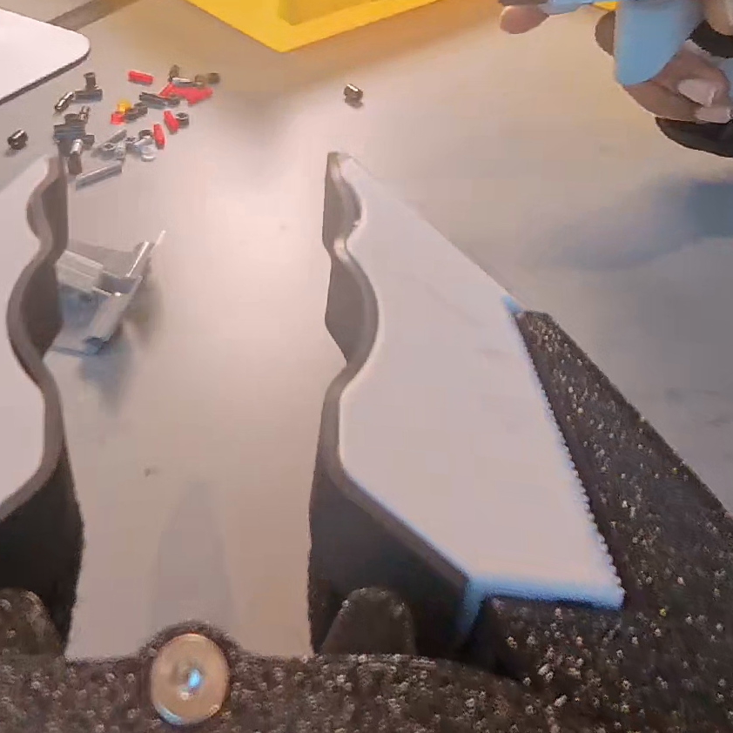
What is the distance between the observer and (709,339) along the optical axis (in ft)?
0.934

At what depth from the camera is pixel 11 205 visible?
0.336 ft

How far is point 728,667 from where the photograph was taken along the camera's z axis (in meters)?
0.070

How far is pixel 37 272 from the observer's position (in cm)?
9.2

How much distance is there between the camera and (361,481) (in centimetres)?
7.7

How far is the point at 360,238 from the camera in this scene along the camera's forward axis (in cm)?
10.9

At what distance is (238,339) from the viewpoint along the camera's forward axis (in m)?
0.257
